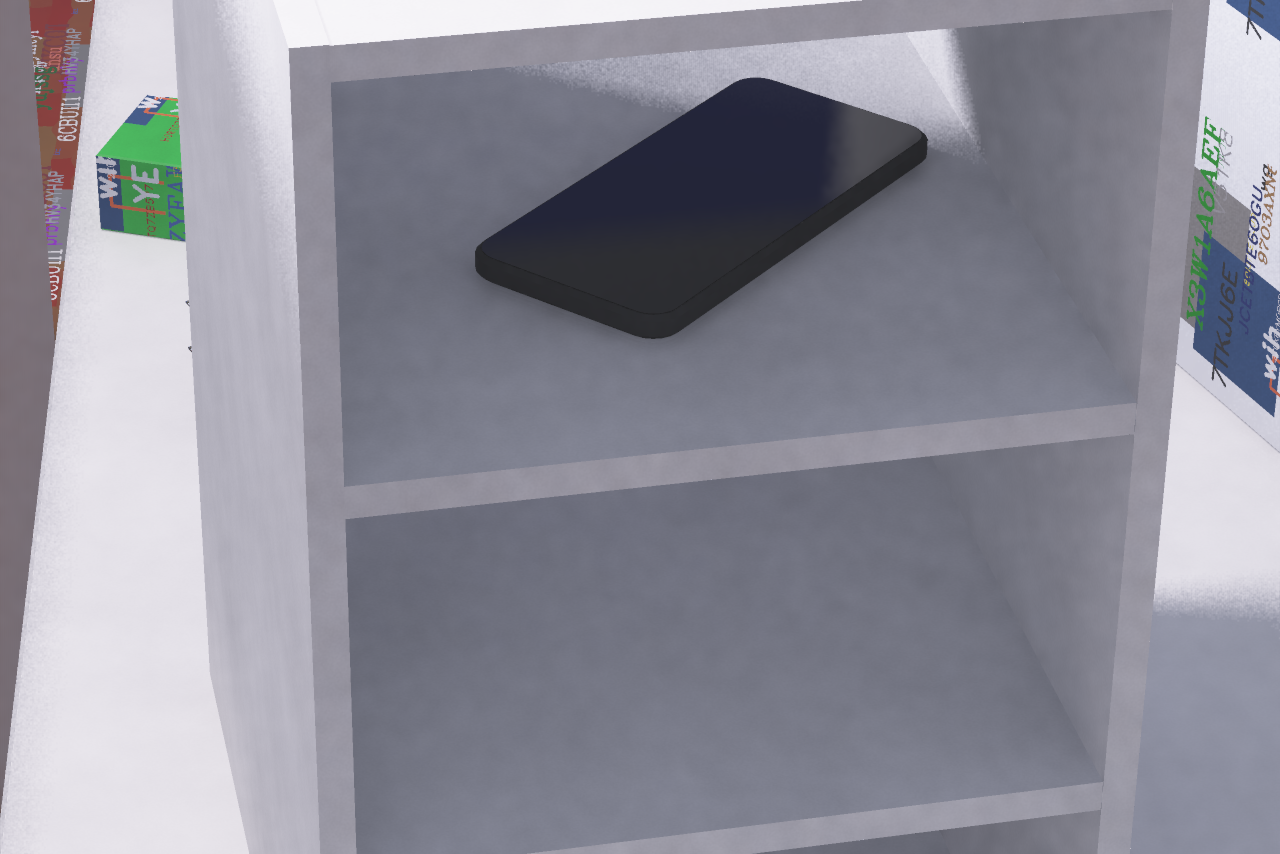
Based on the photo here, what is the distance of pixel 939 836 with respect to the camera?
4.596 feet

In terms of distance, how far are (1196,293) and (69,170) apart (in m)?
1.708

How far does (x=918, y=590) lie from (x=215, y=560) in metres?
0.273

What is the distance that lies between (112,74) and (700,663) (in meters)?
0.766

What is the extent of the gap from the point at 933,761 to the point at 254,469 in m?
0.228

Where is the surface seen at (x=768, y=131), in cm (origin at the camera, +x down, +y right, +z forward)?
(-9.3, 4.1, 125.8)

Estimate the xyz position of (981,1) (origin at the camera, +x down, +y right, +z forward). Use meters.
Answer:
(-0.113, 0.091, 1.056)

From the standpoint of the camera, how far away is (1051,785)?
1203 mm

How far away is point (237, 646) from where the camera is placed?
1364 mm

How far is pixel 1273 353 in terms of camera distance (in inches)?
64.12

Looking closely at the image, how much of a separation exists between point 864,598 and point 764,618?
0.035 m

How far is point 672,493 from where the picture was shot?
1.341 m

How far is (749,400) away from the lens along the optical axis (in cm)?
113.3

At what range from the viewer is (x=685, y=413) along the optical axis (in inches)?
44.36

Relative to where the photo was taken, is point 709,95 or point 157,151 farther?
point 157,151

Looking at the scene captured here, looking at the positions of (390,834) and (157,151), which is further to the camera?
(157,151)

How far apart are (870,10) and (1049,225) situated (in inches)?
6.67

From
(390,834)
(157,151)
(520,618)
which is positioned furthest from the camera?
(157,151)

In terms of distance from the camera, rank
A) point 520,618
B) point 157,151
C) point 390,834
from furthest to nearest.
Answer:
1. point 157,151
2. point 520,618
3. point 390,834

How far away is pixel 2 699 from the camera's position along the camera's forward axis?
2475mm

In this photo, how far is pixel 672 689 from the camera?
1243 mm

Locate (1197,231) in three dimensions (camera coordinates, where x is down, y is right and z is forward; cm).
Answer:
(-8.2, 23.3, 166.2)
